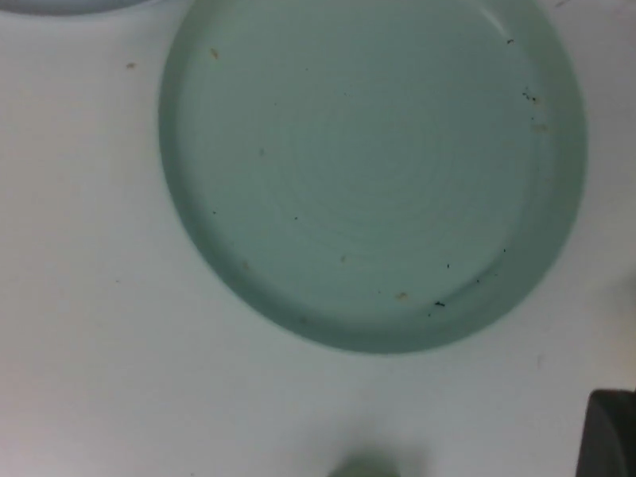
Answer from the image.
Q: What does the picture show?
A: A round, pale green plate with small dark and tan crumbs sits on a white surface, with parts of other objects at the edges.
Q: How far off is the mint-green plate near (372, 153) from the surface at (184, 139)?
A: 83 millimeters
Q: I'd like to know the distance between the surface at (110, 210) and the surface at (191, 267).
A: 40 millimeters
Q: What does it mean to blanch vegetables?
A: Boil briefly, then cool in ice water
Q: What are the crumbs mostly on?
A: The green plate
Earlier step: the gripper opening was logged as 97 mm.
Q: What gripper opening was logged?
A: The logged gripper opening was 97 mm.
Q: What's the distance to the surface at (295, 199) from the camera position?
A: 311 millimeters
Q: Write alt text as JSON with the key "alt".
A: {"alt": "A round green plate dotted with crumbs on a white surface, seen from above"}
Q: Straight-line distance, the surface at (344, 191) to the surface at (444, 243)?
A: 51 millimeters
